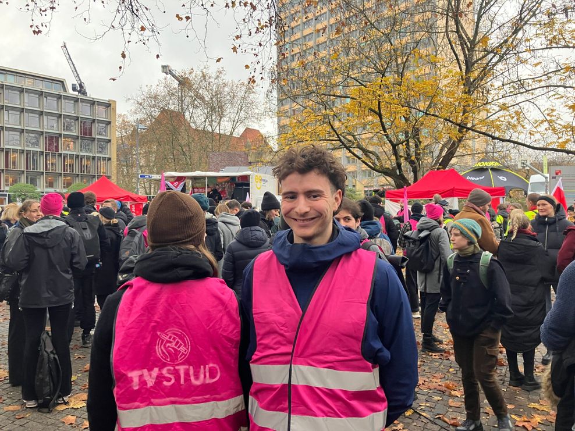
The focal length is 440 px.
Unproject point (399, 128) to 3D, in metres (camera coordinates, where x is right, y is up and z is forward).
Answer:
(3.39, 2.64, 13.41)

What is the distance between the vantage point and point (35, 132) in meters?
73.2

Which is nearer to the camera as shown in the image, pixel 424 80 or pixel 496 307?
pixel 496 307

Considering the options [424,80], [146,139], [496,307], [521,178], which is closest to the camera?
[496,307]

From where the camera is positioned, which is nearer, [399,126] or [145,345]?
[145,345]

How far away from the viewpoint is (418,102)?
14625 millimetres

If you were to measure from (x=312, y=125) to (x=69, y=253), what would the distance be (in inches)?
448

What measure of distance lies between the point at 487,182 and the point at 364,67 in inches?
377

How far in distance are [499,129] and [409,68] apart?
4517mm

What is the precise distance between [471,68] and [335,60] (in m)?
4.05

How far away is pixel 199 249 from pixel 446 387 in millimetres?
4148

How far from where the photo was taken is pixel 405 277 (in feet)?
27.5

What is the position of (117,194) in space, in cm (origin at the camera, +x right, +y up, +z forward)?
(-611, 75, 1599)

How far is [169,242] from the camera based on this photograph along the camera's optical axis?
200 cm

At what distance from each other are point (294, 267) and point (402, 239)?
745 centimetres

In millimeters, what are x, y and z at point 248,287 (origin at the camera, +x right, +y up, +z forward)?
(-174, -325, 1999)

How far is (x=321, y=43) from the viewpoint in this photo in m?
14.8

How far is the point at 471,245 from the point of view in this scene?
13.8 feet

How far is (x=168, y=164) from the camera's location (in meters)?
43.2

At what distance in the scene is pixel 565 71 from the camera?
30.7 feet

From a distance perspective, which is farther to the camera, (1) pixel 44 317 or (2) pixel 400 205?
(2) pixel 400 205

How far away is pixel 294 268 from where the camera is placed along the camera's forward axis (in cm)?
187

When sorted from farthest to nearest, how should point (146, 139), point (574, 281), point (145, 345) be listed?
point (146, 139)
point (574, 281)
point (145, 345)
